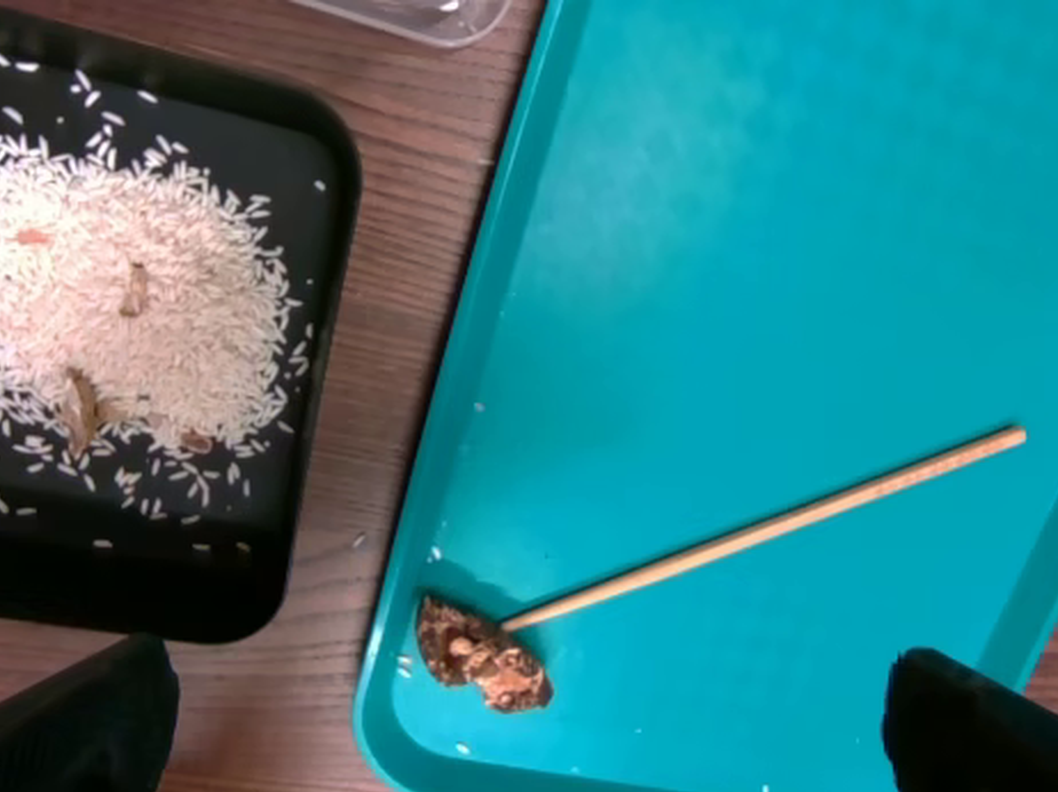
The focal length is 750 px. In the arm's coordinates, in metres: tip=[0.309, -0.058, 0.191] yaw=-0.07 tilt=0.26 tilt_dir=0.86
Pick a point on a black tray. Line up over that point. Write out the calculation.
Black tray: at (19, 568)
Going straight down, the gripper lands at: (450, 382)
Gap right in the image ≈ -0.161 m
Gap up in the image ≈ -0.067 m
Image right, in the arm's axes = (cos(yaw), sin(yaw)) = (cos(-0.07), sin(-0.07)) = (0.998, -0.070)
Image up, in the arm's axes = (-sin(yaw), cos(yaw)) = (0.070, 0.998)
Move = gap right · image right + gap up · image up = -0.161 · (0.998, -0.070) + (-0.067) · (0.070, 0.998) = (-0.165, -0.056) m
Goal = tip + move = (0.309, -0.058) + (-0.165, -0.056) = (0.144, -0.114) m
Distance to move = √((-0.165)² + (-0.056)²) = 0.174 m
Lined up already (within 0.02 m)? 0.174 ≥ 0.02, so no
